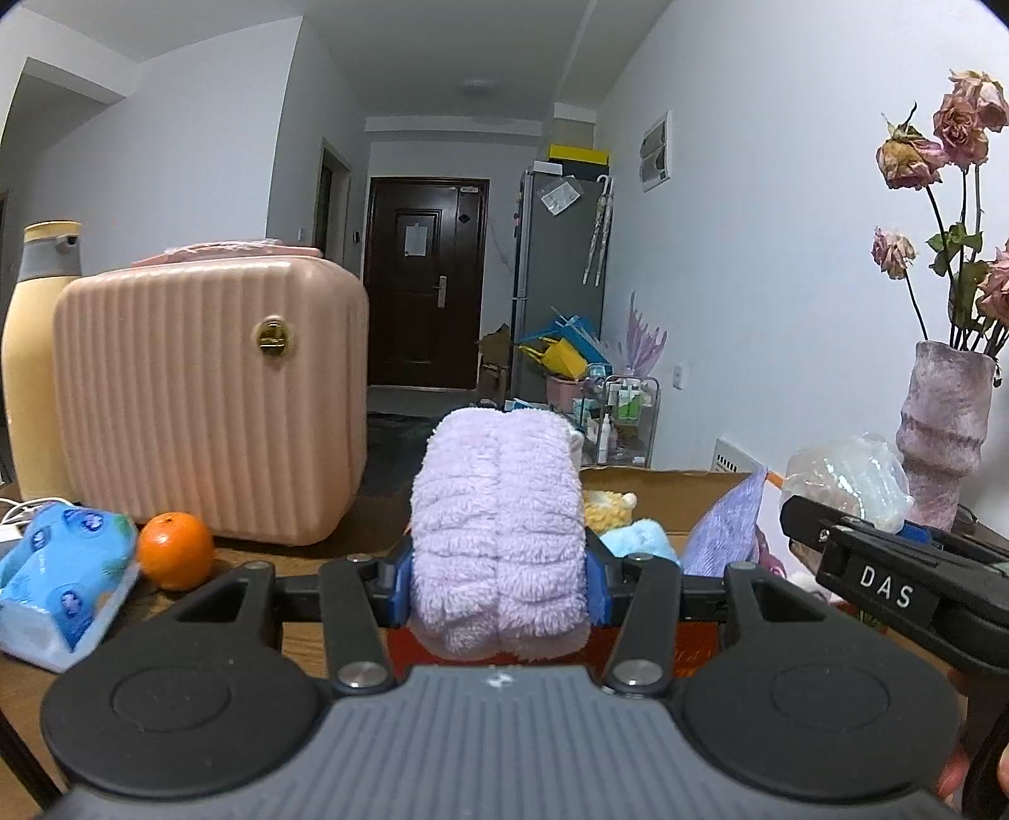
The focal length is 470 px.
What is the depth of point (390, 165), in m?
4.079
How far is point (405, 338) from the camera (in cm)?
458.8
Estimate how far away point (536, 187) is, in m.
2.652
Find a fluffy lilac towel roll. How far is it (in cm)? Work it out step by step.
Pixel: (499, 516)
Edge pixels: (412, 533), (584, 533)
Size in pixels = 584 - 412 = 172 px
True size: about 4.8 cm
Distance = focal length * true size / size in pixels = 470 * 4.8 / 172 = 13.1 cm
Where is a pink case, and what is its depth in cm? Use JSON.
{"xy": [212, 388], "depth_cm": 30.6}
